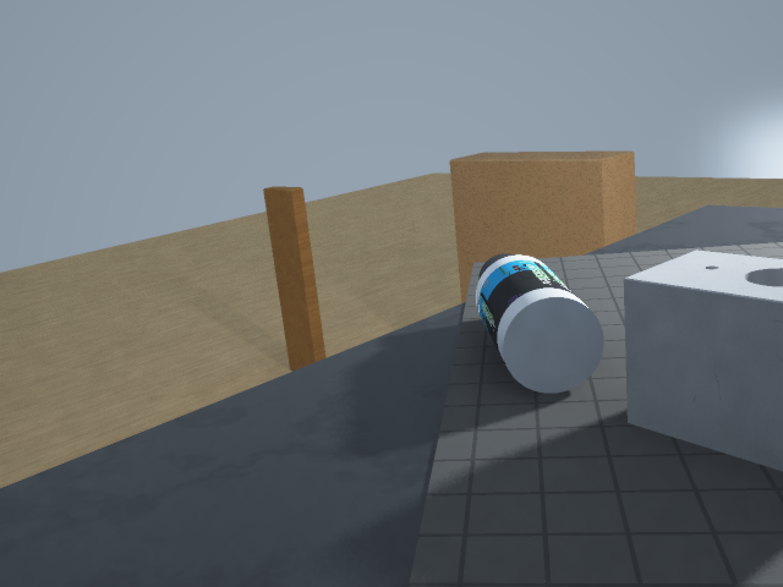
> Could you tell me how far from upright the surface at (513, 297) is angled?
54 deg.
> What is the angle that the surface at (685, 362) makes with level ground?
90 deg.
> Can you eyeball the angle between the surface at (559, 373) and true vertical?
0 deg.
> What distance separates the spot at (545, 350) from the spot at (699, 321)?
79 mm.
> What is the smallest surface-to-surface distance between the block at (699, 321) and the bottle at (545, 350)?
28 mm.
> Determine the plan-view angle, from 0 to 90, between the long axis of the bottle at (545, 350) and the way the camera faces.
1 deg.
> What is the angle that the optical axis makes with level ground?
15 deg.
